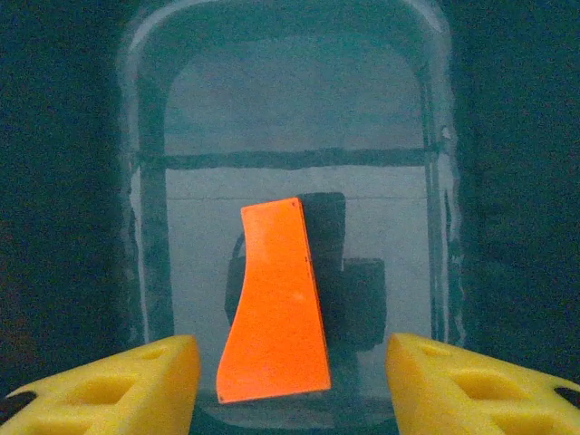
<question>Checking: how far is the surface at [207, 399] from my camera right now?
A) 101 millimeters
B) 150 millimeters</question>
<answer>B)</answer>
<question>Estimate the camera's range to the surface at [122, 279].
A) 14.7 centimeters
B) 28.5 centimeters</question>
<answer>A)</answer>
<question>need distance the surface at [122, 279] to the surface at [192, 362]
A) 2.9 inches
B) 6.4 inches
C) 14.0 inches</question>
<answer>A)</answer>
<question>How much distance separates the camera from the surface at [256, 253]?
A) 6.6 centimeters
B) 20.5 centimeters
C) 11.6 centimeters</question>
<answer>C)</answer>
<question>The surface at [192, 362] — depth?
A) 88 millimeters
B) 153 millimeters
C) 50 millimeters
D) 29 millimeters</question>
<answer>A)</answer>
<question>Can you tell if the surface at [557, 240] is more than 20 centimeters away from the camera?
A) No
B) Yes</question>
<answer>A)</answer>
